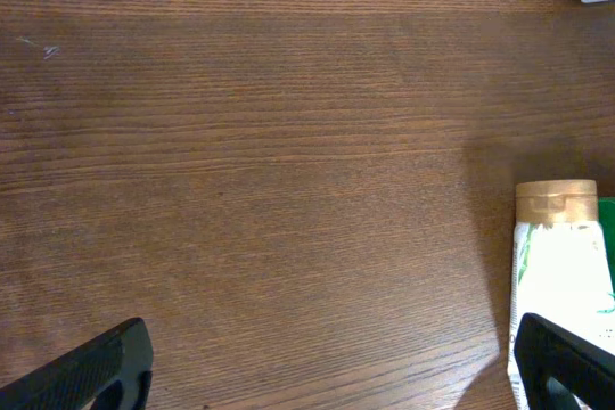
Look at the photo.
> How wide is the gold cap, for grasping purposes? Tell me briefly.
A grasp on the gold cap requires a jaw opening of about 2.7 centimetres.
> From where this photo was taken, how far away is the gold cap? Tell me briefly.
Along the camera's viewing axis, the gold cap is 23.7 centimetres out.
